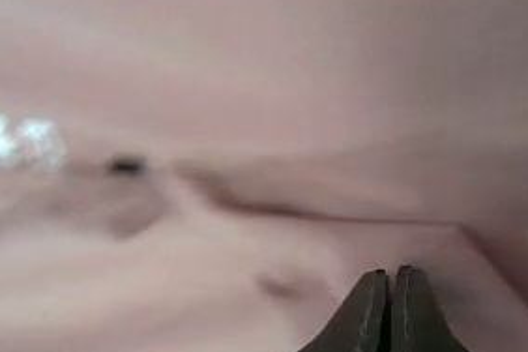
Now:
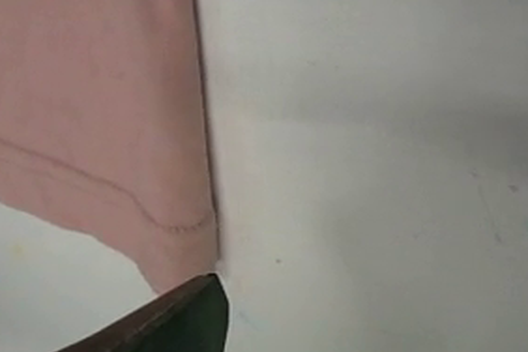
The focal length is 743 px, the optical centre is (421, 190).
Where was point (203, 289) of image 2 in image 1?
on the gripper
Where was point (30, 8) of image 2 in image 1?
out of view
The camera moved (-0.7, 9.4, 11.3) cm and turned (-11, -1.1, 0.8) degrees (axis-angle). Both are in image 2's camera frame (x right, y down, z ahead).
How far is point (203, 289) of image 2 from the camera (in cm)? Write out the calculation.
In image 1: it moves with the camera, so can't triangulate
Depth by eye ≈ 13.4 cm
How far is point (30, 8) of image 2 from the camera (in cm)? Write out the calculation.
In image 1: out of view, so can't triangulate
Depth by eye ≈ 19.3 cm
